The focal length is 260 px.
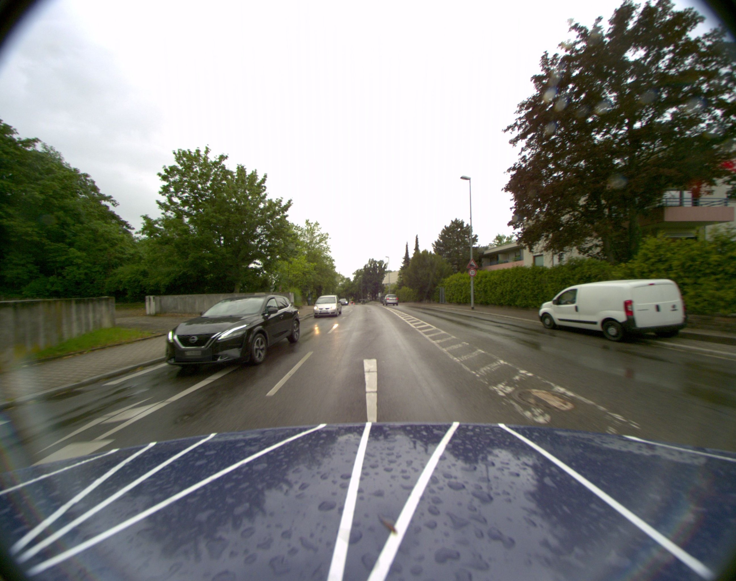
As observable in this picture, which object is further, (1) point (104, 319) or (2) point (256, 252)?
(2) point (256, 252)

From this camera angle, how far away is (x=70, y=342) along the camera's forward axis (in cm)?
754

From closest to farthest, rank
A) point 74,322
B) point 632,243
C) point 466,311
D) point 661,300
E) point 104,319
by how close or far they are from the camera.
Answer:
point 661,300, point 74,322, point 104,319, point 632,243, point 466,311

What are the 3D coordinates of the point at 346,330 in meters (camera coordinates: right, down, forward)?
(-1.02, 1.62, 11.35)

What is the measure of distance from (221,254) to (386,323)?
523 inches

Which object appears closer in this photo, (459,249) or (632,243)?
(632,243)

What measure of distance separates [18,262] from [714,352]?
127 ft

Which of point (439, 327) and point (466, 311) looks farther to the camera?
point (466, 311)

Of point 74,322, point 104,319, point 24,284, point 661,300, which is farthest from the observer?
point 24,284

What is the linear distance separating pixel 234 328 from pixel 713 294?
42.9 feet

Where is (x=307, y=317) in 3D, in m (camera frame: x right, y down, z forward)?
(-4.60, 1.81, 19.28)

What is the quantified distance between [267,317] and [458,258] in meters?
36.5

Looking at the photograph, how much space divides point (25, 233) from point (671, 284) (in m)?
37.3

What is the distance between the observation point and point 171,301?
1717 centimetres

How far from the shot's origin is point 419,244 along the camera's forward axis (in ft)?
181

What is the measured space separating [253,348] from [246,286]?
73.1 feet

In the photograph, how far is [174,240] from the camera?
64.4 ft

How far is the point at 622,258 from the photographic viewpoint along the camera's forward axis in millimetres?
13968

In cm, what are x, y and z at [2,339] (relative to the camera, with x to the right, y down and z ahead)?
(-773, 98, 545)

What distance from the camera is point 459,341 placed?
26.6 feet

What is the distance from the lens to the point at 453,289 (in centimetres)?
2842

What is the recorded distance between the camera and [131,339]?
8.72 m

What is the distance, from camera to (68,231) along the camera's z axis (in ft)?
83.2
